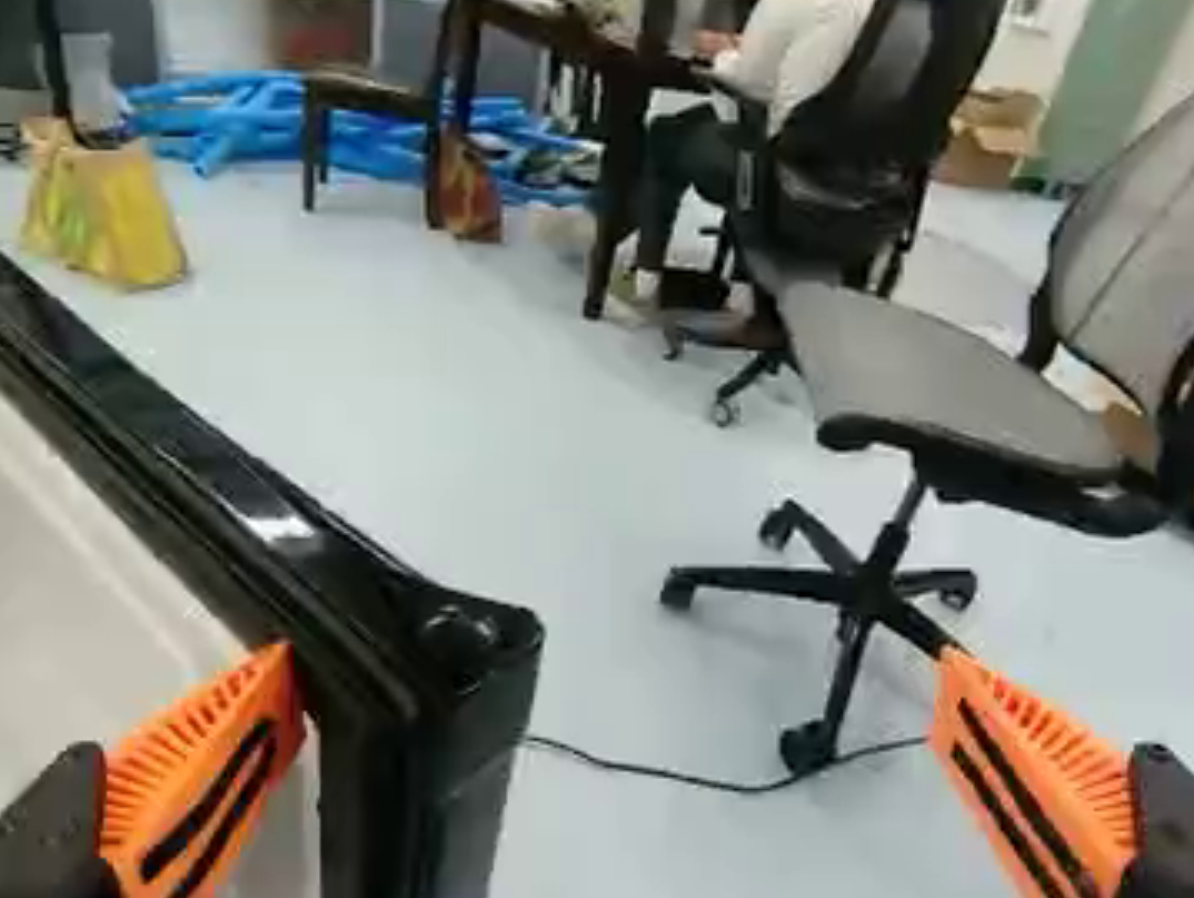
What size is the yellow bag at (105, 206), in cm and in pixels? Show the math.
Actual span ≈ 40.9 cm
Endpoints: (23, 202), (173, 211)
Span in pixels = sqrt((173 - 23)^2 + (211 - 202)^2) = 150 px
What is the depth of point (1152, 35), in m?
5.477
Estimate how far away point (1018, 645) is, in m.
1.549
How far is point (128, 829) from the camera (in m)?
0.120
